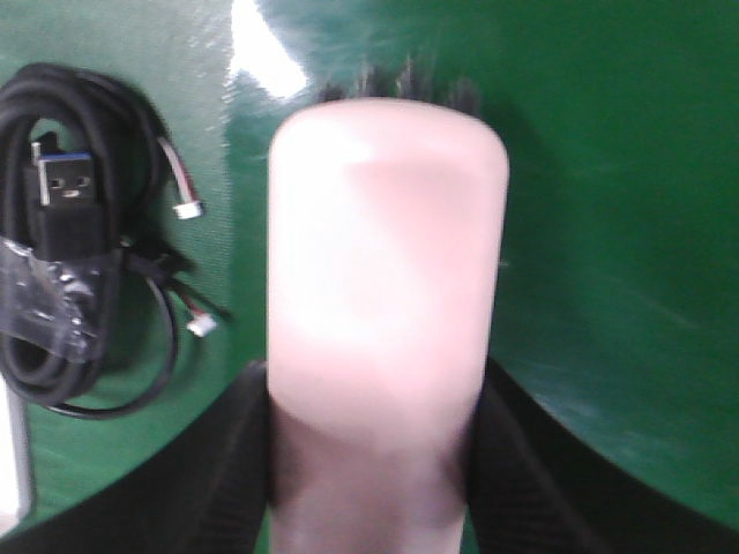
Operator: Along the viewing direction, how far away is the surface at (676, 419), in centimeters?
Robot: 17.9 centimeters.
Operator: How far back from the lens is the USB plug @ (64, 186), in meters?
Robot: 0.150 meters.
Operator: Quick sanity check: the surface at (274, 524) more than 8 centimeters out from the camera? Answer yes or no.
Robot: Yes.
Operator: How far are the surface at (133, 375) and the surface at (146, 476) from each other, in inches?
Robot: 4.9 inches.
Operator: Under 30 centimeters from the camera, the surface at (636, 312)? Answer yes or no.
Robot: Yes.
